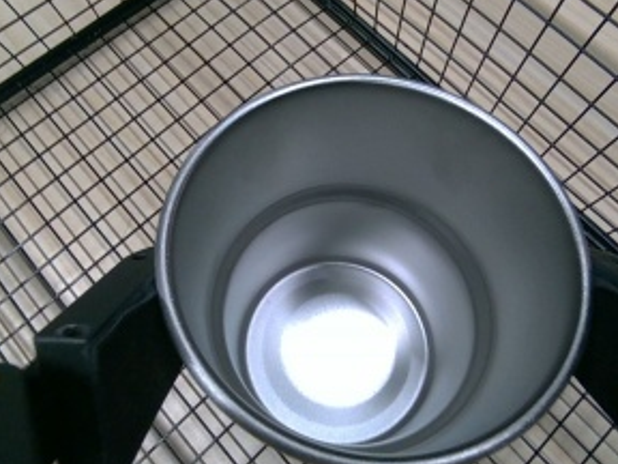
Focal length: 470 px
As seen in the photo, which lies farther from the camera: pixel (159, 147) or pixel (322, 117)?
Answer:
Pixel (159, 147)
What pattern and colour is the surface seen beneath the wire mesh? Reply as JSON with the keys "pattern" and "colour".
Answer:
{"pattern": "wood grain", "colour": "light beige"}
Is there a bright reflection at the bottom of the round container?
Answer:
Yes, a bright white one.
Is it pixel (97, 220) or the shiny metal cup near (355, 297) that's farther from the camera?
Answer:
Pixel (97, 220)
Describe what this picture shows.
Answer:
An empty, shiny metal cup is seen from above between black gripper fingers, with a black wire grid and a light wood-grain surface behind it.
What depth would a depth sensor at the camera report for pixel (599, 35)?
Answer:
About 8.1 inches
